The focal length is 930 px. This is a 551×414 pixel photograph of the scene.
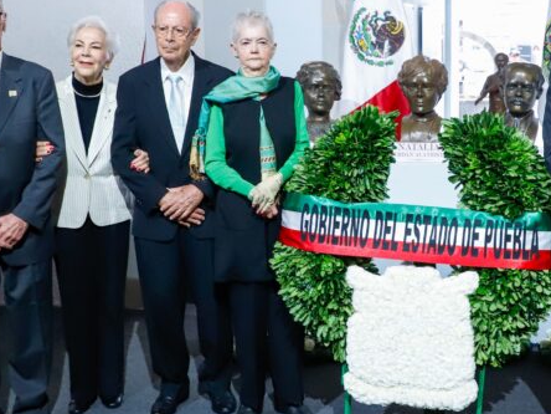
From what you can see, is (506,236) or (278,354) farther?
(278,354)

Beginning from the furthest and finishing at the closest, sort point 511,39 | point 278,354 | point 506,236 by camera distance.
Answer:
point 511,39 > point 278,354 > point 506,236

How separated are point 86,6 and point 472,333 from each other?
2741 mm

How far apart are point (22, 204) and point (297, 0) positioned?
275 cm

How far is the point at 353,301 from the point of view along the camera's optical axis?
321 centimetres

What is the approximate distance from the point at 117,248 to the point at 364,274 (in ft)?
3.65

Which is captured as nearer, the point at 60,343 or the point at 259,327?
the point at 259,327

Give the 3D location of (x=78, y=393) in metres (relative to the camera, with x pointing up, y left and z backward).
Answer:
(-0.72, 0.75, -3.80)

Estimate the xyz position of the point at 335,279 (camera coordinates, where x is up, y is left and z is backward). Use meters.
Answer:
(-0.25, -0.21, -3.24)

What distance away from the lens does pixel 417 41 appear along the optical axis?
11.2 meters

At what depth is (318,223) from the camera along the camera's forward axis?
126 inches

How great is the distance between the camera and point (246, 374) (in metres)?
3.57

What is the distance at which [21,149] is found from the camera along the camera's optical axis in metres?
3.41

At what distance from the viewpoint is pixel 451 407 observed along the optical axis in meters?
3.09

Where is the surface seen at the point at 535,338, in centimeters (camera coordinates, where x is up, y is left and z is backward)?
(-60, -118, -413)

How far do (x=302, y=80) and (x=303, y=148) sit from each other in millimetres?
880

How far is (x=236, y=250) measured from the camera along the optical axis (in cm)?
344

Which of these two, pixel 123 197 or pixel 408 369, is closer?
pixel 408 369

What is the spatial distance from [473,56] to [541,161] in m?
11.9

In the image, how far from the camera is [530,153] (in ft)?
9.88

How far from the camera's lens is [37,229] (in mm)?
3465

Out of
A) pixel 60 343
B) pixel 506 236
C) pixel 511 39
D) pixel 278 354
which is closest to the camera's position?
pixel 506 236

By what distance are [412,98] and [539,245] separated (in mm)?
1238
